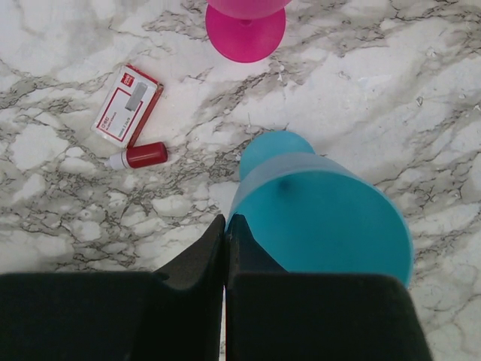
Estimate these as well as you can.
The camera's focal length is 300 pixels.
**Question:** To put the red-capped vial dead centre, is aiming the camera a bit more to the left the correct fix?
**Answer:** yes

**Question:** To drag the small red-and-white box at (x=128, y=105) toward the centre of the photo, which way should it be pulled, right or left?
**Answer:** right

